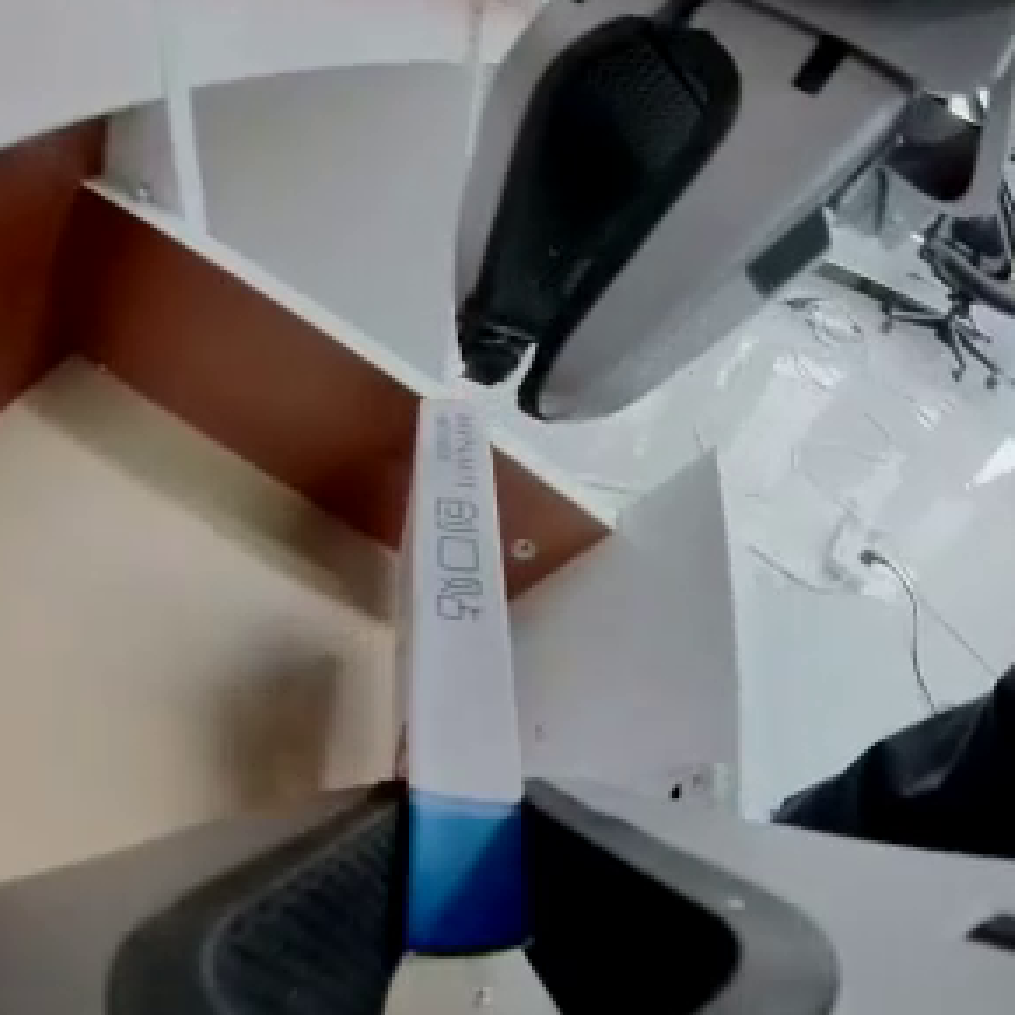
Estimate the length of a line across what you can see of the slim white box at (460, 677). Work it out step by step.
Real size ≈ 2.2 cm
Edge pixels: (407, 677), (512, 677)
Size in the image = 512 - 407 = 105 px
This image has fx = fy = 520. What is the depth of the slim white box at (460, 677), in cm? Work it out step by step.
Depth = focal length * real size / size in the image = 520 * 2.2 / 105 = 10.9 cm
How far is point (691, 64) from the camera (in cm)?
8.9
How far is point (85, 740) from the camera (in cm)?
16.0
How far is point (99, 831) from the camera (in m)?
0.15
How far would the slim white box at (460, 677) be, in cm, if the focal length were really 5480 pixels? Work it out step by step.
Depth = focal length * real size / size in the image = 5480 * 2.2 / 105 = 114.8 cm
